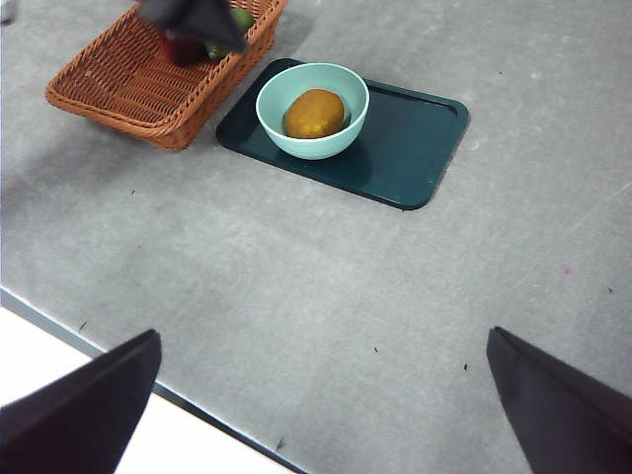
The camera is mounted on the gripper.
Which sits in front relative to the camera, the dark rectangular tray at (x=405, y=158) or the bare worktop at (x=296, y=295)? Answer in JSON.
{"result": "bare worktop"}
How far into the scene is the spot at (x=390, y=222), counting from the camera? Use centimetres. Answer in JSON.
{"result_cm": 45.1}
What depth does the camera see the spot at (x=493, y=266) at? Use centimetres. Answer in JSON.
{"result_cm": 41.5}
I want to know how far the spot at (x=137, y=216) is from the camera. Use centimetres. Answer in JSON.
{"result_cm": 48.2}
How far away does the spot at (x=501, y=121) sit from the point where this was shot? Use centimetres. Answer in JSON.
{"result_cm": 50.9}
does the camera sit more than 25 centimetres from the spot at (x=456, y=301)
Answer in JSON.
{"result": true}
